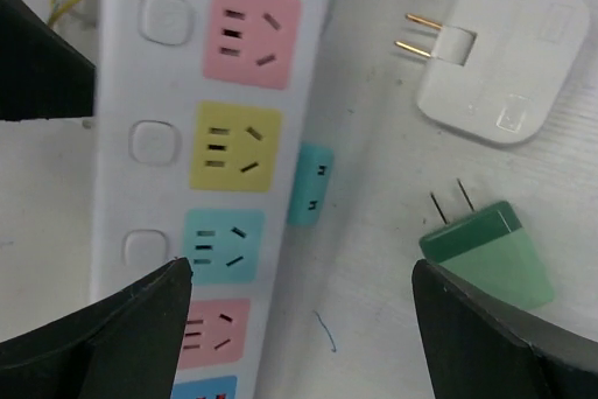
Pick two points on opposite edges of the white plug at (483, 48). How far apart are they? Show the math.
Actual span ≈ 7.6 cm
Opposite edges: (408, 15), (563, 83)
Span in the image = √((563 − 408)² + (83 − 15)²) = 169 px
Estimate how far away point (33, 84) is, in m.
0.184
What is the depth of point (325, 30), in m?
0.233
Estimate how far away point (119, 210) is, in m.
0.161
